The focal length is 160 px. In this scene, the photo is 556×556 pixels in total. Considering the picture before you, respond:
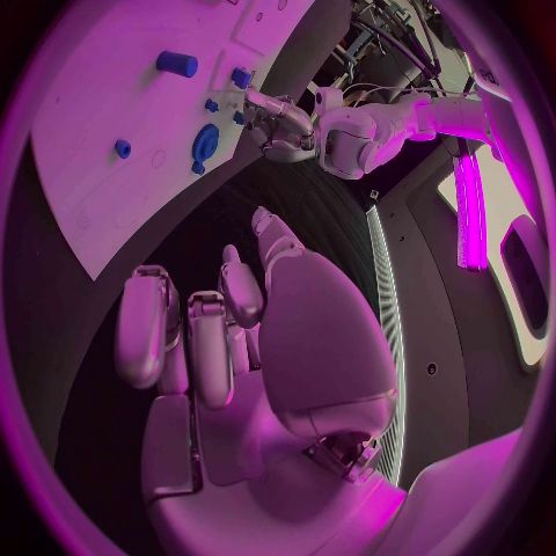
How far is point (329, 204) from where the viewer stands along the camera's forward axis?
1566 mm

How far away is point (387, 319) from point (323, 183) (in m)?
1.431

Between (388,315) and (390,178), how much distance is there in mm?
2272

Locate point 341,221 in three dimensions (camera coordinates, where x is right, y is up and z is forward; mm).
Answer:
(736, 489, 1574)

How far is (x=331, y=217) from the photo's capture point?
146.6cm

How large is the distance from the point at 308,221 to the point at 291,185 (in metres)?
0.299

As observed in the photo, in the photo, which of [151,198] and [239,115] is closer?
[151,198]

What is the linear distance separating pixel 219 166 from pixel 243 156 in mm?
153

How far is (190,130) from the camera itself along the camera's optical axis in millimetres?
177

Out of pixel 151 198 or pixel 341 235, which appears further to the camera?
pixel 341 235

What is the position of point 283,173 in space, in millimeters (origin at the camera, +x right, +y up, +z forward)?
(82, 708, 1212)

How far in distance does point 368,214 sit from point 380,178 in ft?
2.033

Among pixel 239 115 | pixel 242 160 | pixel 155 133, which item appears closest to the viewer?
pixel 155 133

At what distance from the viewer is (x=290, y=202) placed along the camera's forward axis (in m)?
1.101

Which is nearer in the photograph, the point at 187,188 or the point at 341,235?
the point at 187,188

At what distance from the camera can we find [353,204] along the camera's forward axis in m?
2.268

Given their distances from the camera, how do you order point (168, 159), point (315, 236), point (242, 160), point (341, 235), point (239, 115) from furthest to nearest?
point (341, 235), point (315, 236), point (242, 160), point (239, 115), point (168, 159)

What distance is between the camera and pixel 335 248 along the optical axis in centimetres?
126.5

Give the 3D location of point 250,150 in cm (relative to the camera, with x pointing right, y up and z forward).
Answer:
(-8.1, 36.4, 48.3)

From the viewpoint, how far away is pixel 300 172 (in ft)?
4.738

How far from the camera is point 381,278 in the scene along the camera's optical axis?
1.635 meters

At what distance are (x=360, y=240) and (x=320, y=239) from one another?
0.991 m

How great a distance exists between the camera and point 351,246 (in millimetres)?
1521
